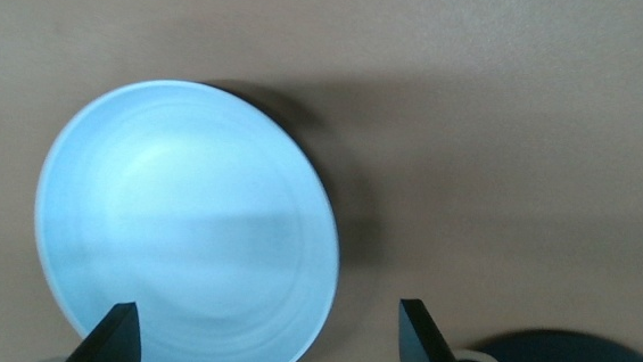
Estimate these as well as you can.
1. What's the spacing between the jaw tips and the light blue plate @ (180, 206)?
around 5.8 inches
